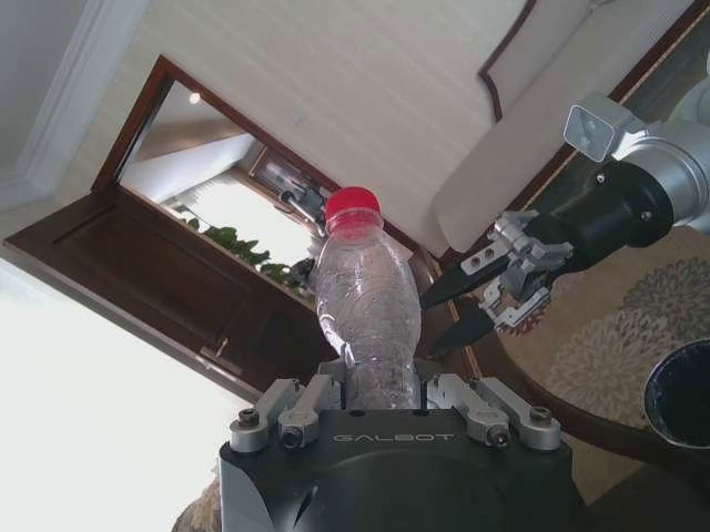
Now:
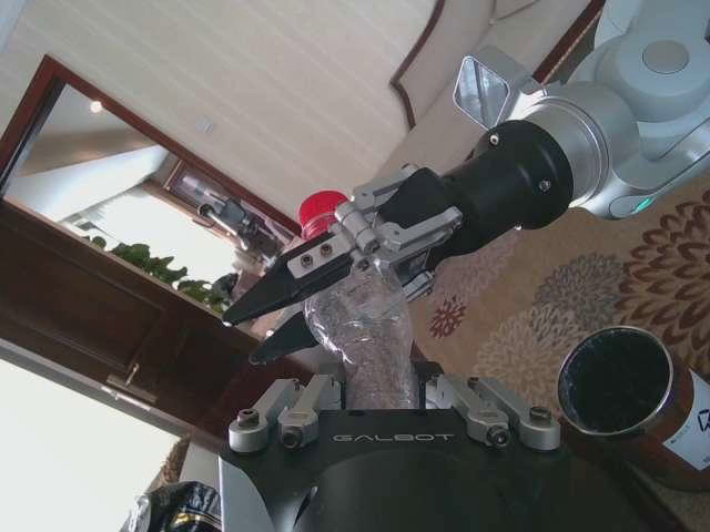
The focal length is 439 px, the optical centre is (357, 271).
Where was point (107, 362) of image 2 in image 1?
[201, 335]
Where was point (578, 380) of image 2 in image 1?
[668, 390]
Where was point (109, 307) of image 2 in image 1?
[203, 285]
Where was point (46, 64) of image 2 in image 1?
[160, 63]
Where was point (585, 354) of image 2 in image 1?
[678, 364]
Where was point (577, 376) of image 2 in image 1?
[667, 385]
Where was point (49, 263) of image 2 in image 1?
[154, 242]
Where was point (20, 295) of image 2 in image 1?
[132, 270]
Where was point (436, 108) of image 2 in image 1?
[525, 99]
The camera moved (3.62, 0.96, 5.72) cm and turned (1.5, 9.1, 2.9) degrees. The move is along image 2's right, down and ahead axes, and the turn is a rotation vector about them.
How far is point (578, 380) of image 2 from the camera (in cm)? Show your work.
In image 1: (668, 390)
Lens distortion: small
Without the rotation = (668, 390) rotated by (-1.5, -9.1, -2.9) degrees = (580, 378)
Parallax in x = 580 - 578 = 2 px, too small to triangulate
Depth by eye ≈ 91.3 cm
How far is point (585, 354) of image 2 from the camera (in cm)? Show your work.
In image 1: (678, 364)
Lens distortion: small
Without the rotation = (678, 364) rotated by (-1.5, -9.1, -2.9) degrees = (587, 353)
Parallax in x = 587 - 585 = 2 px, too small to triangulate
Depth by eye ≈ 91.1 cm
